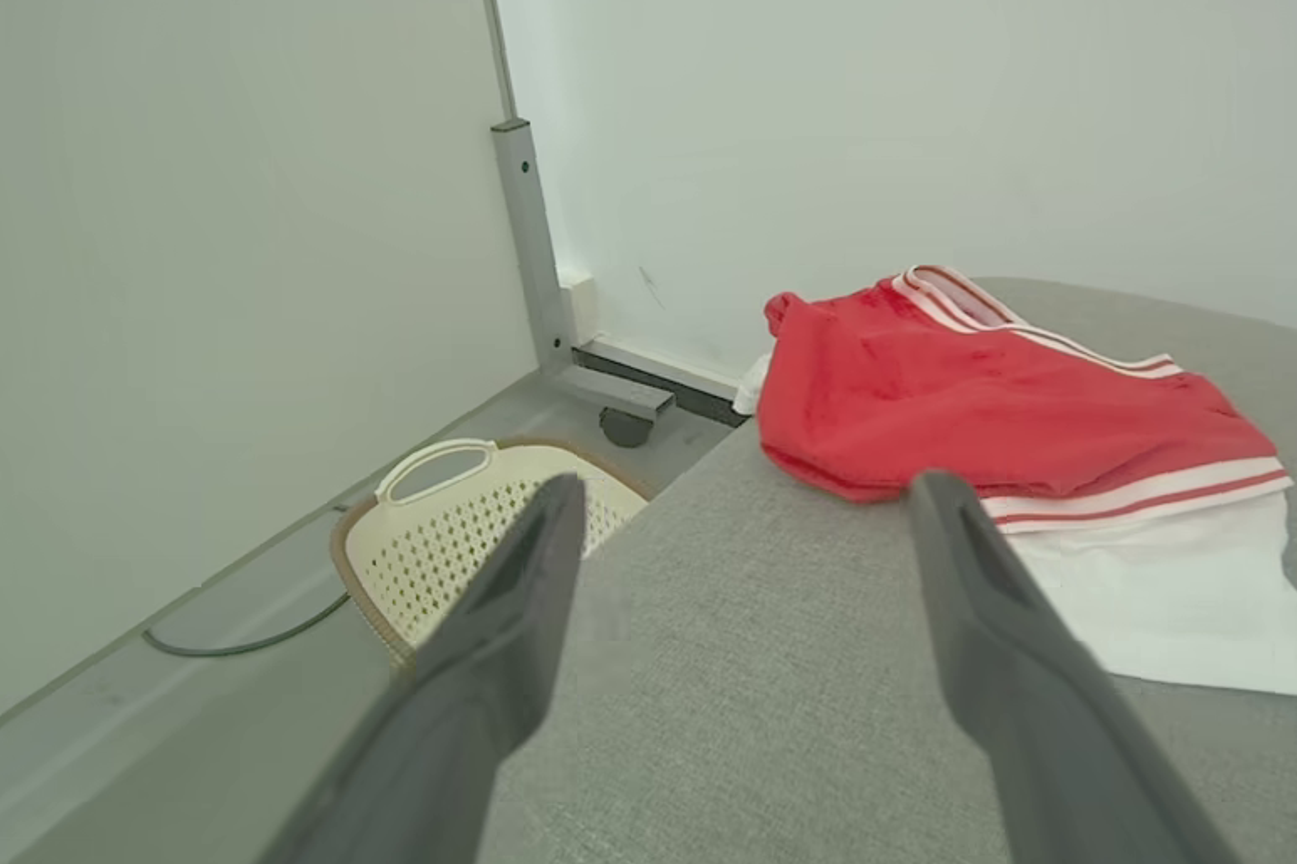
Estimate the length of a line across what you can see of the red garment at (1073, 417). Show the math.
Real size ~ 22.2 cm
Edges: (773, 360), (1274, 456)
Size in pixels = sqrt((1274 - 773)**2 + (456 - 360)**2) = 510 px
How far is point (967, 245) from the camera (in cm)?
76.6
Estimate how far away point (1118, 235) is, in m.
0.69
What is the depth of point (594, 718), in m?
0.31
